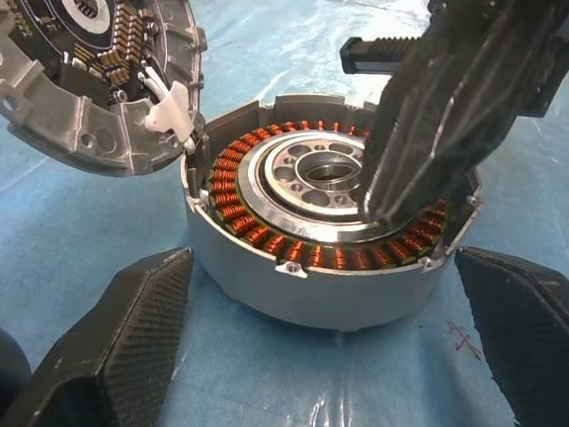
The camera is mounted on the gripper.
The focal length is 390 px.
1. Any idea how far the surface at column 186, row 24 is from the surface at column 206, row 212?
Somewhere around 66mm.
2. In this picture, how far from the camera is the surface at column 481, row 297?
About 89mm from the camera.
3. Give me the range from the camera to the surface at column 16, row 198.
The depth is 156mm.
